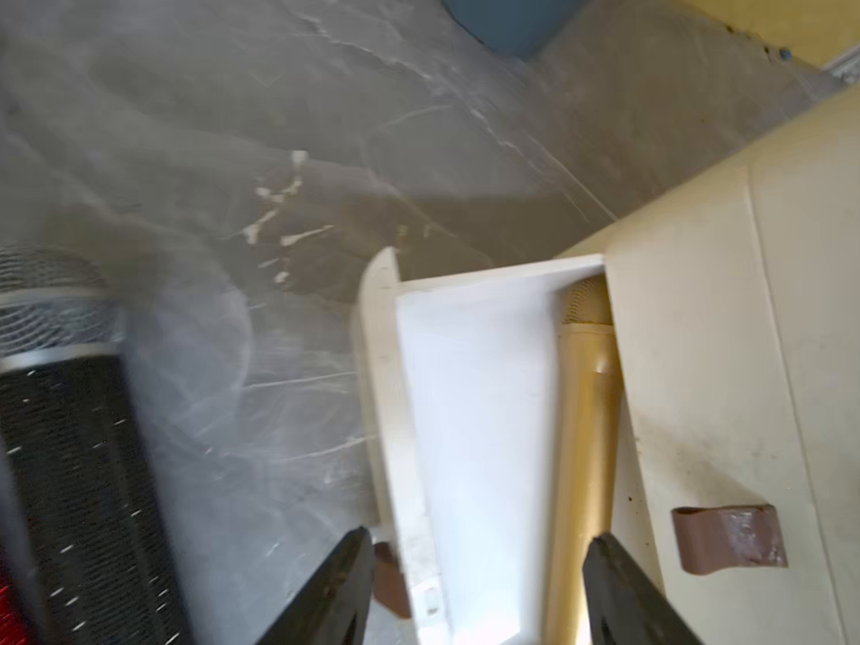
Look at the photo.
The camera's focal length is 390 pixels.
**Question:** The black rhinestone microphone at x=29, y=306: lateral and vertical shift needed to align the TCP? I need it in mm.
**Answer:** Left 160 millimeters, then up 34 millimeters.

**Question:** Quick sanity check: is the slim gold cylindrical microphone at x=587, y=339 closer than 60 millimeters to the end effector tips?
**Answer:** No.

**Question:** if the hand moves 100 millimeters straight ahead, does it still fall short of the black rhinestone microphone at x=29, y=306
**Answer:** No.

